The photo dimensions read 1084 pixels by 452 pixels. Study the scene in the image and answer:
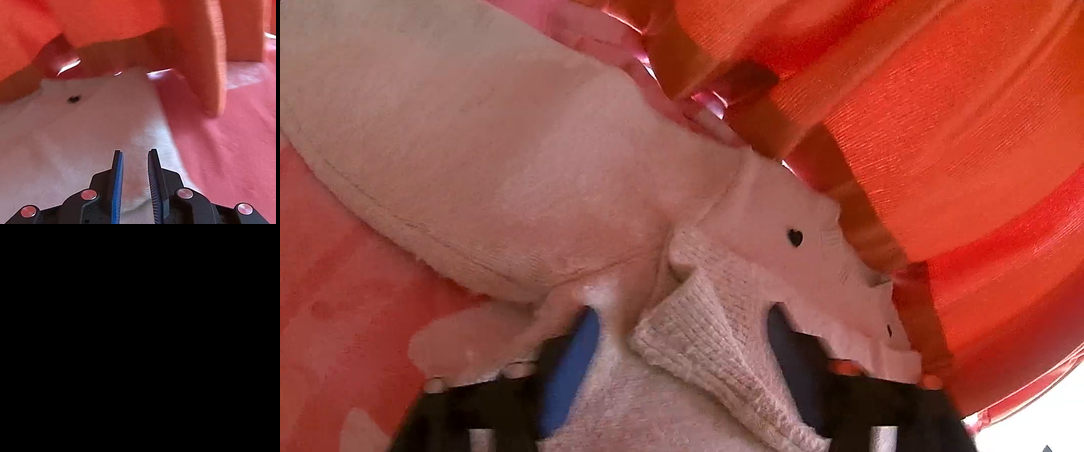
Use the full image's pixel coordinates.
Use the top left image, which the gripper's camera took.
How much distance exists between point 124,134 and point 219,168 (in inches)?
4.58

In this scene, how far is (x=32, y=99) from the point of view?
320 millimetres

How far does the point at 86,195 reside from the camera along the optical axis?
0.263 ft

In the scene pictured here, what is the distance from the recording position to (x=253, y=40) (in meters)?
0.23

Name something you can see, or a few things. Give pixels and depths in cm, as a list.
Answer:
- garment [56,149]: 24.1 cm

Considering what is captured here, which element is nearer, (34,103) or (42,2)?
(42,2)

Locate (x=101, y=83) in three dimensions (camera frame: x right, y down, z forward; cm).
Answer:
(-5.8, -4.5, 30.5)

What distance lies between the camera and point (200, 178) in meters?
0.18

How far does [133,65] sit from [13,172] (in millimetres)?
235

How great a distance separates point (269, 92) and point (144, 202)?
216 mm

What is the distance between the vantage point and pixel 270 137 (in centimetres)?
18.6

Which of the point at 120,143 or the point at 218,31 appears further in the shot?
the point at 120,143

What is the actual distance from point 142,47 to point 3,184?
0.913ft

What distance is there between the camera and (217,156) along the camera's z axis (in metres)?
0.19

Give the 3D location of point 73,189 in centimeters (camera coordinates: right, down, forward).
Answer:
(-7.0, 8.7, 19.7)

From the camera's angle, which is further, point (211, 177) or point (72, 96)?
point (72, 96)

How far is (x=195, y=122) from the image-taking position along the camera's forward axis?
0.754 ft

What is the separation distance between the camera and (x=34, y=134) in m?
0.27
